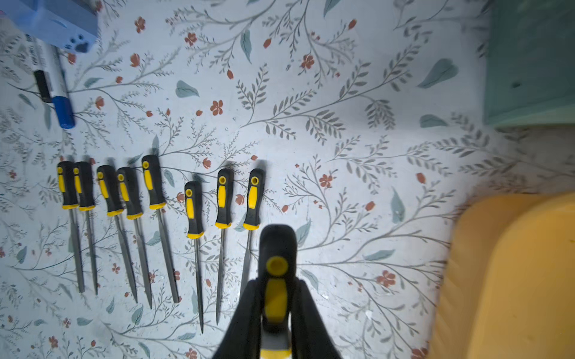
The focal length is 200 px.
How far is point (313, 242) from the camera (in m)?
0.214
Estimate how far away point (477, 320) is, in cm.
12.6
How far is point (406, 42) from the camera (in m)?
0.186
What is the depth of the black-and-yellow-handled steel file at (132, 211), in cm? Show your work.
True size ≈ 15.9 cm
Edges: (125, 167), (146, 295)
Size in pixels = sqrt((146 - 125)^2 + (295 - 167)^2) = 130 px
Distance = focal length * true size / size in pixels = 200 * 15.9 / 130 = 24.5 cm
